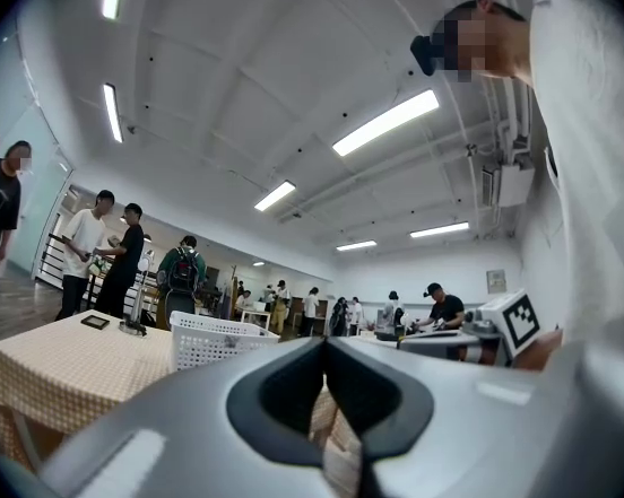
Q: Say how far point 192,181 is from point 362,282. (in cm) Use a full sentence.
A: The Euclidean distance from point 192,181 to point 362,282 measures 542.9 centimeters.
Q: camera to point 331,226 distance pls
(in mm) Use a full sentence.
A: The z-distance from the camera to point 331,226 is 4691 millimeters.
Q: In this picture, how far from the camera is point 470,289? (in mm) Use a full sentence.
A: In camera coordinates, point 470,289 has a depth of 3087 millimeters.
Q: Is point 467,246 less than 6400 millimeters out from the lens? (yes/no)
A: Yes
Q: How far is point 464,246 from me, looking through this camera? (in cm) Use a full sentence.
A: In this image, the depth of point 464,246 is roughly 343.5 centimeters.
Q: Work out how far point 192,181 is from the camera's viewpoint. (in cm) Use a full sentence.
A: In this image, the depth of point 192,181 is roughly 344.4 centimeters.
